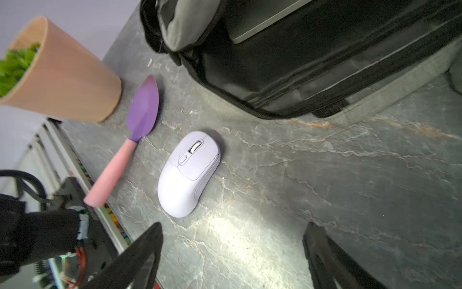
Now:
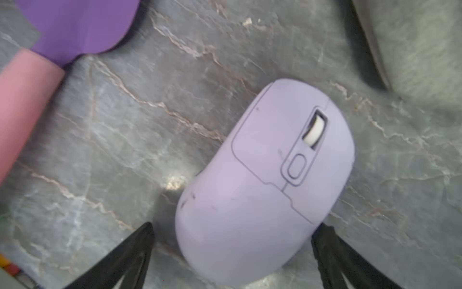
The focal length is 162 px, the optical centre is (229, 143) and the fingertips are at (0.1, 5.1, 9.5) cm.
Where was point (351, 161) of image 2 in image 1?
[216, 156]
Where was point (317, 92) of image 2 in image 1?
[202, 133]
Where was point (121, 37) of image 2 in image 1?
[151, 128]
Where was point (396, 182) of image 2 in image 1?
[257, 168]
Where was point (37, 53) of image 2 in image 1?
[130, 139]
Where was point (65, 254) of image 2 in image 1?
[130, 211]
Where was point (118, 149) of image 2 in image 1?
[148, 168]
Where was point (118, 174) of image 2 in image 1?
[147, 177]
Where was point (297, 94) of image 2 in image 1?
[192, 136]
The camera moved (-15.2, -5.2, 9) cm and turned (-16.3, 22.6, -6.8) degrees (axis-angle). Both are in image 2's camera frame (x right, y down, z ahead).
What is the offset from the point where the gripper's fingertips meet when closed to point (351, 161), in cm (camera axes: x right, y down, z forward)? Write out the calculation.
Match in image 1: (216, 156)
Lens distortion: small
With the camera's turn undone = (216, 156) rotated by (16.3, -22.6, 6.8) degrees = (146, 101)
Parallax in x = 146 - 351 = -205 px
Pixels from centre = 146 - 229 = -83 px
Depth = (focal length * move right - pixels from centre * move ahead) / parallax = (162 * (-15.2) - (-83) * 9) / (-205) = (-2462.4 - (-747)) / (-205) = -1715.4 / (-205) = 8.4 cm
Right of the camera = (x - centre x) * depth / focal length = (351 - 229) * 8.4 / 162 = 6.3 cm
Down from the camera = (y - centre y) * depth / focal length = (161 - 143) * 8.4 / 162 = 0.9 cm
Offset = (right, down, depth) - fingertips = (6.3, 0.9, 8.4) - (0.1, 5.1, 9.5) = (6.2, -4.2, -1.1) cm
Would the fingertips close on that exact spot? no
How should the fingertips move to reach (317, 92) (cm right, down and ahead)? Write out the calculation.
Match in image 1: (202, 133)
Lens distortion: small
With the camera's turn undone = (202, 133) rotated by (16.3, -22.6, 6.8) degrees = (127, 69)
Parallax in x = 127 - 317 = -190 px
Pixels from centre = 127 - 229 = -102 px
Depth = (focal length * move right - pixels from centre * move ahead) / parallax = (162 * (-15.2) - (-102) * 9) / (-190) = (-2462.4 - (-918)) / (-190) = -1544.4 / (-190) = 8.1 cm
Right of the camera ~ 4.4 cm
Down from the camera ~ -2.4 cm
Offset = (right, down, depth) - fingertips = (4.4, -2.4, 8.1) - (0.1, 5.1, 9.5) = (4.3, -7.5, -1.4) cm
Would the fingertips close on that exact spot? no
